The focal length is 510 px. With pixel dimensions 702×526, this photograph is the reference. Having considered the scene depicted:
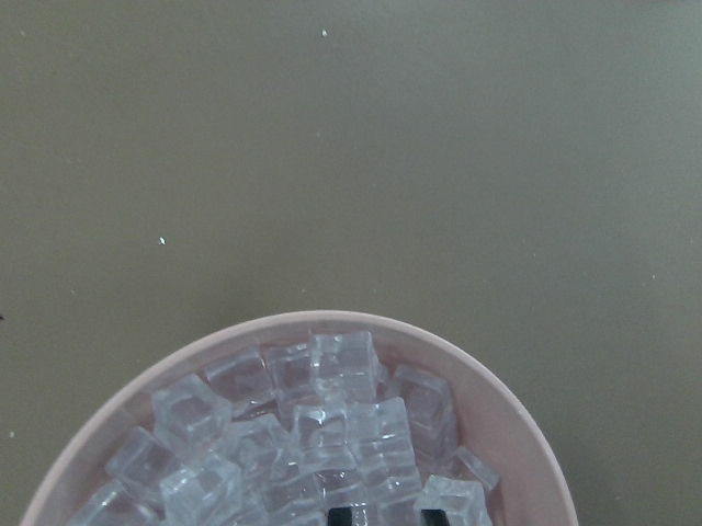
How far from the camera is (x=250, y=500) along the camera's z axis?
0.181 metres

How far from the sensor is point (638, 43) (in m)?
0.339

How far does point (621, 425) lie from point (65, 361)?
30.6 centimetres

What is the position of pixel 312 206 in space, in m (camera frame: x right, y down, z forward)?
(-0.021, -0.032, 0.273)

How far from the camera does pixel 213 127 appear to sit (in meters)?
0.265

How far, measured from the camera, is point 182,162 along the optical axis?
259mm

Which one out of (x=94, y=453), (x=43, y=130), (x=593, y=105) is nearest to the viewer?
(x=94, y=453)

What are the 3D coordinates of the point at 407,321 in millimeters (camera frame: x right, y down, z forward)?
(31, 30, 279)

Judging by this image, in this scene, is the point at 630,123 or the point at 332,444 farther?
the point at 630,123

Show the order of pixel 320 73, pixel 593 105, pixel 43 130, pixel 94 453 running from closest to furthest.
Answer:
pixel 94 453, pixel 43 130, pixel 320 73, pixel 593 105

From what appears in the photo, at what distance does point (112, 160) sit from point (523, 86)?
23.9 centimetres

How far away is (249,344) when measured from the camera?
0.636ft

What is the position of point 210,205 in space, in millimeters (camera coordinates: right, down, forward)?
(-72, -31, 260)

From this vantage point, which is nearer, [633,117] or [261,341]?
[261,341]

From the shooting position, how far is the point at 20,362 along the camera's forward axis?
232 millimetres

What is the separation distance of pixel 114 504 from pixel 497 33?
1.031 feet

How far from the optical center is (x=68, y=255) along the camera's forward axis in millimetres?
242

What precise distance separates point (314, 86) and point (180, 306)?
0.138 m

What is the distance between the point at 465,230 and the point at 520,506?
0.146m

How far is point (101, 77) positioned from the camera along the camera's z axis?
25.4 cm

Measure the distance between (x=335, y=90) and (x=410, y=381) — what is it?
6.56 inches

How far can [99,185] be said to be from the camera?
0.815 ft
